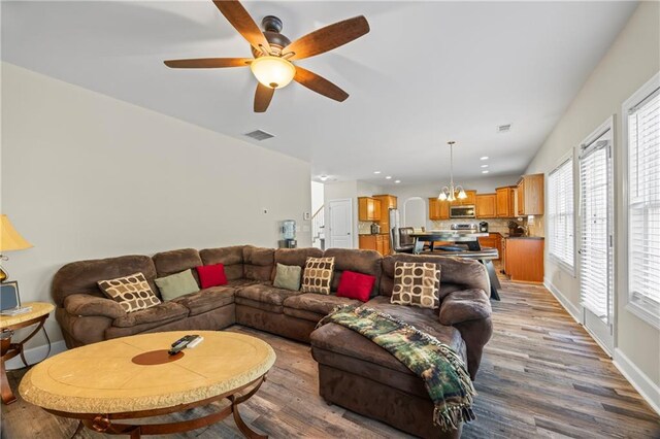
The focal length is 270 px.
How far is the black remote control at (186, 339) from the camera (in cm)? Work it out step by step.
Edges: (171, 344), (199, 336)
Actual size across the view ≈ 19.0 cm
Size in pixels = √((199 − 171)² + (344 − 336)²) = 29 px
Depth = focal length × actual size / size in pixels = 270 × 19.0 / 29 = 176.9 cm
